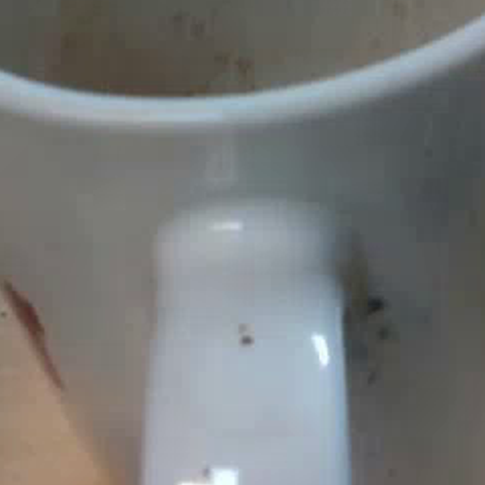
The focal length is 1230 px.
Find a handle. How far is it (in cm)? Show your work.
Position in the image: (247, 477)
Opposite edges: (146, 416), (346, 416)
Size in pixels = 346 - 146 = 200 px
Real size ~ 1.6 cm
Distance = focal length * real size / size in pixels = 1230 * 1.6 / 200 = 9.8 cm
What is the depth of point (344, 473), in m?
0.099
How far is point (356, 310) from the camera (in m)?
0.122
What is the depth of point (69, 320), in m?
0.135
